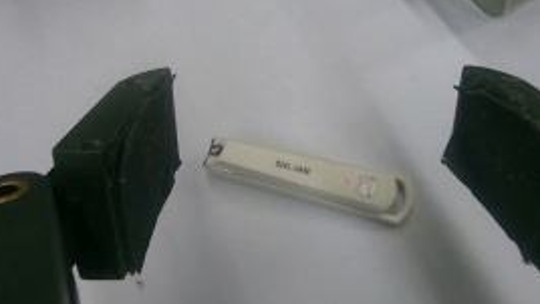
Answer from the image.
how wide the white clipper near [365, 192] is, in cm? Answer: It measures about 1.4 cm.
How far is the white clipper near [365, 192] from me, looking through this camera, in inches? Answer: 5.3 in.
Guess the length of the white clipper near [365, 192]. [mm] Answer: Best guess, 69 mm.
